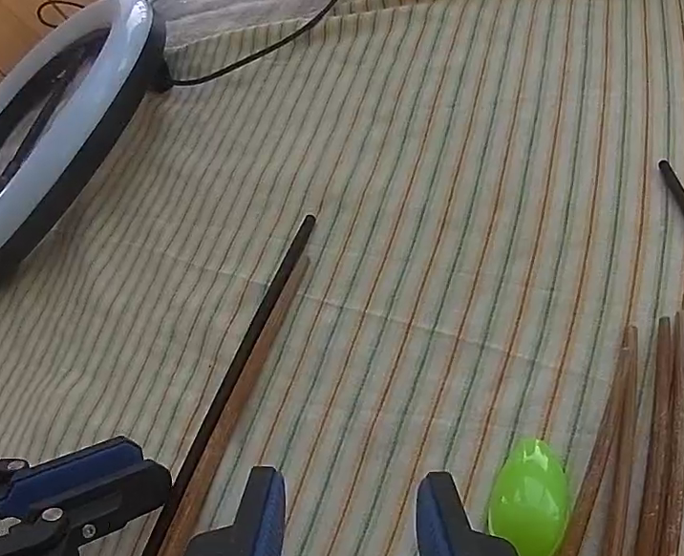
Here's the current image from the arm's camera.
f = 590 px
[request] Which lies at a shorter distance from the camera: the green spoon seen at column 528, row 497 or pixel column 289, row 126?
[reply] The green spoon seen at column 528, row 497.
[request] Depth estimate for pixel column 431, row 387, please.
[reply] Looks like 7.4 in.
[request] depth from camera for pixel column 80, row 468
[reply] The depth is 6.8 in.
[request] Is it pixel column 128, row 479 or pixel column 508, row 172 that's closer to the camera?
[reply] It looks like pixel column 128, row 479 is nearer.
